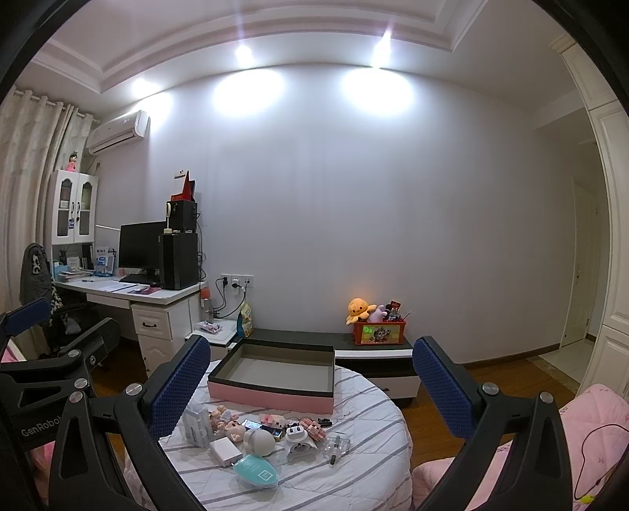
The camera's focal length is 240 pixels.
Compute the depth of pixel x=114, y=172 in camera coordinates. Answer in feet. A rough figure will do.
5 ft
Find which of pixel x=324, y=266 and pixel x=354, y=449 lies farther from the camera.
pixel x=324, y=266
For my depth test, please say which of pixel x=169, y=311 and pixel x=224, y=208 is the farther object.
pixel x=224, y=208
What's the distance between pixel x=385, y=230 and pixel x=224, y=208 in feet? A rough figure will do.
4 ft
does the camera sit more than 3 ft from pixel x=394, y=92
yep
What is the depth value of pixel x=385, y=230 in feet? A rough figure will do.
5 ft
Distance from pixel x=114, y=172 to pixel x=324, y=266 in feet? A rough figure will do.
7 ft
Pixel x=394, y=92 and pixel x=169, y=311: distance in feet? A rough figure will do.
7 ft
